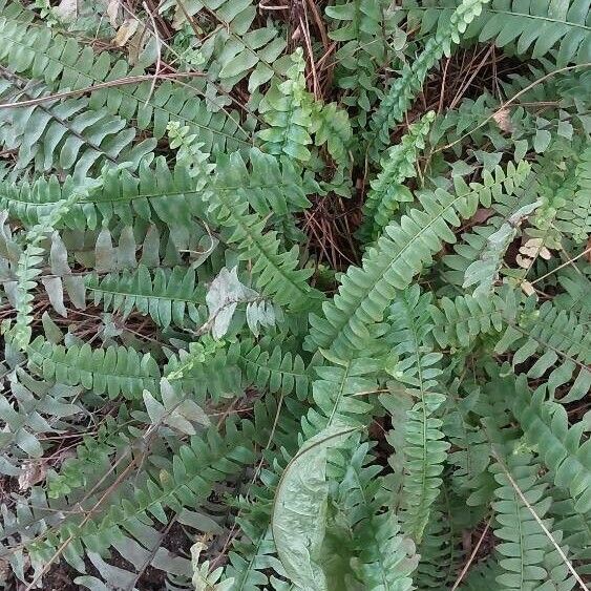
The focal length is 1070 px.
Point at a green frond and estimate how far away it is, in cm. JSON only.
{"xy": [423, 409], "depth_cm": 99.4}
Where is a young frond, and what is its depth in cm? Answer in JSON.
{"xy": [402, 259], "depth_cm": 99.0}
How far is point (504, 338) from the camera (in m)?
1.063
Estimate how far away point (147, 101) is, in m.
1.140
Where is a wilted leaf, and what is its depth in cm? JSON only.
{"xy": [226, 300], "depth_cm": 103.0}
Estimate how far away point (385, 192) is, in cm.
109.0
